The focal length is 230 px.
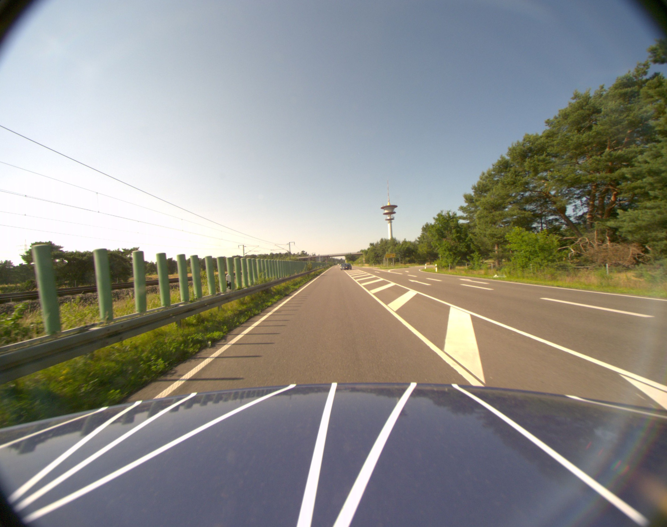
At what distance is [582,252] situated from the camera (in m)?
21.0

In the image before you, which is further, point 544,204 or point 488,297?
point 544,204

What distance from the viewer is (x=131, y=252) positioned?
72.6 m

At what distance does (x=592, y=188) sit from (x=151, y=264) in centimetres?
3461

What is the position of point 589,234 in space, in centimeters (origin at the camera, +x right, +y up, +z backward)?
(2485, 310, -2286)

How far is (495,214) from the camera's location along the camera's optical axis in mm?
25927

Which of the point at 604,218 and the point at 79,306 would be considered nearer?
the point at 79,306

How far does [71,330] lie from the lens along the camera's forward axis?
6.15m

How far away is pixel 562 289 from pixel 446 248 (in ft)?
70.7

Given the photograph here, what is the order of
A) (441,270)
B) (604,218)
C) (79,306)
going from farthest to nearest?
(441,270), (604,218), (79,306)

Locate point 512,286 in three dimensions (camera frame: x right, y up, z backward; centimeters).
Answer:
(1066, -120, -1402)

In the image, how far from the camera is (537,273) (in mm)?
17061

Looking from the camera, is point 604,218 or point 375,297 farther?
point 604,218

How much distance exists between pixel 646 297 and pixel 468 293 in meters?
5.86

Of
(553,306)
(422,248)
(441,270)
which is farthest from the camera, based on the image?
(422,248)

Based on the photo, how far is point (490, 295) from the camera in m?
10.6

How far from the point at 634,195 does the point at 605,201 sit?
9.52 meters

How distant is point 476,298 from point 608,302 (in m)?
3.93

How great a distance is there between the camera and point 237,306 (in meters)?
8.68

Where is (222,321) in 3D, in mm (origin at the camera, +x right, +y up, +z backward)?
(-3261, -1602, -6796)

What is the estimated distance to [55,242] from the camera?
41.6m

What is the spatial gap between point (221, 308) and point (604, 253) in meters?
29.7

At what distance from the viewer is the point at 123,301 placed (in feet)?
50.1
